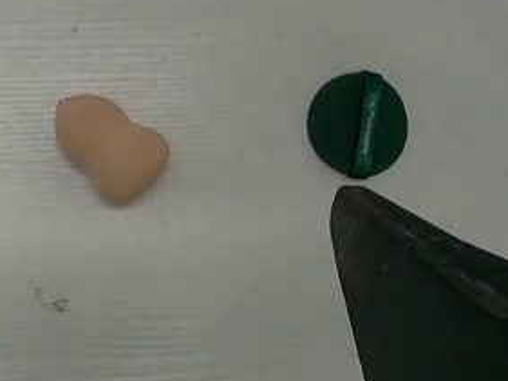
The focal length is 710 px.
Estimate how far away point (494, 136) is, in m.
0.359
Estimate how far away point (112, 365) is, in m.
0.326
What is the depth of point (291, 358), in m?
0.335
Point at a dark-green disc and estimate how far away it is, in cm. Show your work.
Position in the image: (357, 121)
Edge pixels: (334, 78), (380, 170)
Size in pixels = √((380 - 334)² + (170 - 78)²) = 103 px
Physical size ≈ 5.0 cm
Depth = focal length · physical size / size in pixels = 710 · 5.0 / 103 = 34.5 cm
